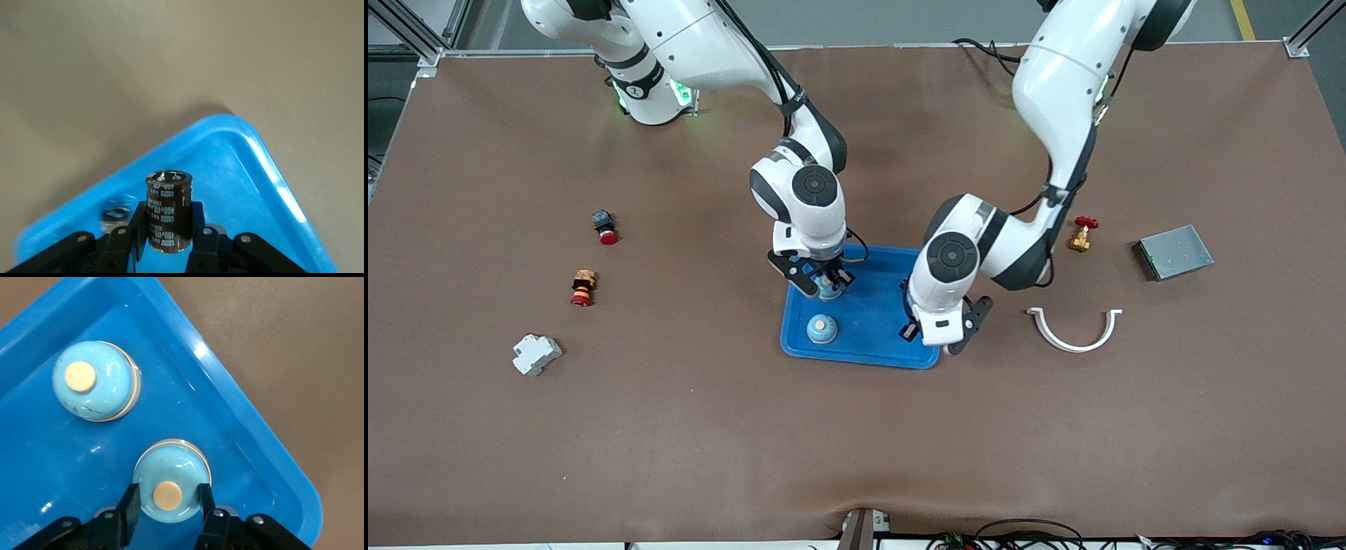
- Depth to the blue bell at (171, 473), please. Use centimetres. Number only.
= 14.8
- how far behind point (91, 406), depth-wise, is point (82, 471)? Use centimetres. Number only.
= 4.0
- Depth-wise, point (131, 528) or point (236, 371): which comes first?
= point (131, 528)
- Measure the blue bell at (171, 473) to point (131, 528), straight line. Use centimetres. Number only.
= 4.1
